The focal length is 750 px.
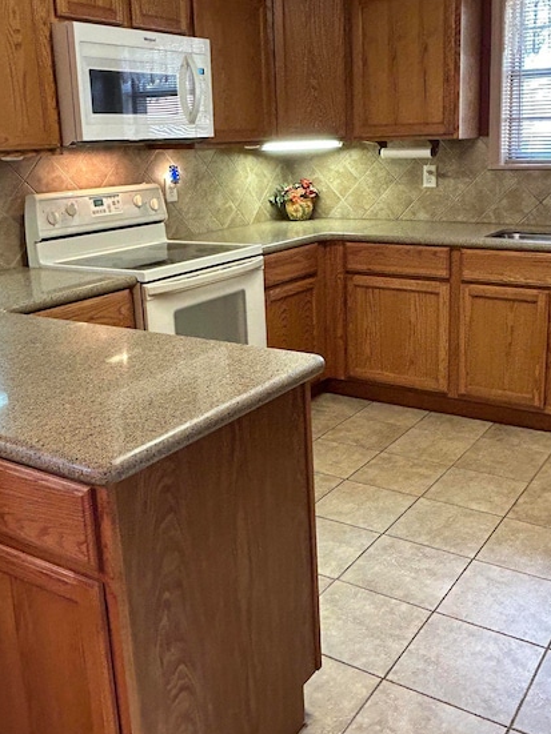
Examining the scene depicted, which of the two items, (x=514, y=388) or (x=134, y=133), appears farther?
(x=514, y=388)

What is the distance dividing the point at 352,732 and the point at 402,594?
57cm

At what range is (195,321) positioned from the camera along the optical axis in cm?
305

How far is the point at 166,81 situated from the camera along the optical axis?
298 centimetres

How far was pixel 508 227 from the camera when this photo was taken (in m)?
3.70

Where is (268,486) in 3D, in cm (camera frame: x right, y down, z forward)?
(-1, 24, 156)

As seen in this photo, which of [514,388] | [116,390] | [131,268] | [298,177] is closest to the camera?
[116,390]

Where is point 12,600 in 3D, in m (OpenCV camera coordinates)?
(-0.47, 0.42, 1.41)

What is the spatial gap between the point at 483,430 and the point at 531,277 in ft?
2.47

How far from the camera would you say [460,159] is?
3.84 metres

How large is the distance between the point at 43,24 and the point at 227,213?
5.25ft

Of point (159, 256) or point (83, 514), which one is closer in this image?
point (83, 514)

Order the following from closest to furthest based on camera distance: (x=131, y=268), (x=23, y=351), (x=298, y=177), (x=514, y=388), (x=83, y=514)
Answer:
(x=83, y=514) < (x=23, y=351) < (x=131, y=268) < (x=514, y=388) < (x=298, y=177)

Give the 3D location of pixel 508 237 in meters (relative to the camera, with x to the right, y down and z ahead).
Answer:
(1.12, -0.62, 3.53)

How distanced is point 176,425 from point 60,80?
1.89 meters

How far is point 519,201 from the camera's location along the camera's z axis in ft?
12.3

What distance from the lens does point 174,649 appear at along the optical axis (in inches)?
54.0

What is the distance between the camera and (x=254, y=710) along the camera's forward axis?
64.3 inches

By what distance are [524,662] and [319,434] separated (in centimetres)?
165

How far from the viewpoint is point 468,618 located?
2197mm

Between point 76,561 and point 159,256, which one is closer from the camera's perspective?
point 76,561

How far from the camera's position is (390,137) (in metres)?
3.72

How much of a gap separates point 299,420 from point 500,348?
204cm
